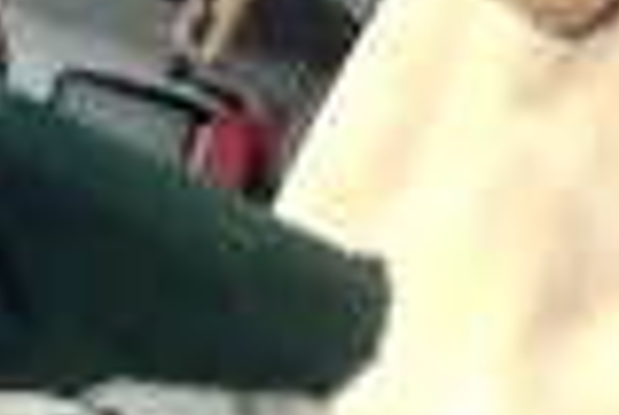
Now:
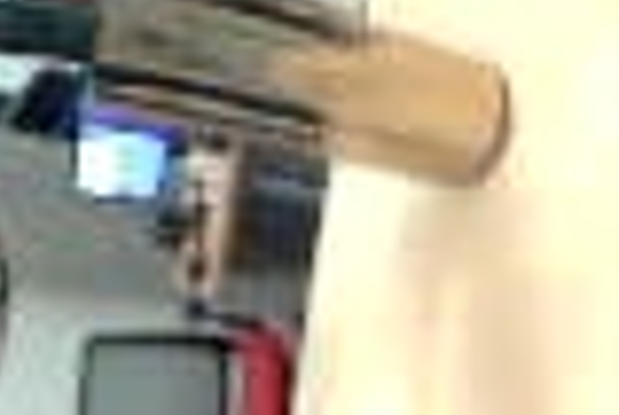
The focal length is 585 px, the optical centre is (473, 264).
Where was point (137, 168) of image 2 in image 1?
out of view
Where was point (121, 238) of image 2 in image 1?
out of view
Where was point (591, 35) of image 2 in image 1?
out of view
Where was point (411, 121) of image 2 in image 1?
out of view
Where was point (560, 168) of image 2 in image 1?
out of view
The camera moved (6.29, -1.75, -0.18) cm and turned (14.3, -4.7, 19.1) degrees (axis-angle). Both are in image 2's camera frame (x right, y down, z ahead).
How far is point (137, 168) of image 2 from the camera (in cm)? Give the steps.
Same point in image 1: out of view, so can't triangulate
Estimated depth: about 194.9 cm
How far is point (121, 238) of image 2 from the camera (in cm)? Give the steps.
Same point in image 1: out of view, so can't triangulate
Estimated depth: about 234.8 cm
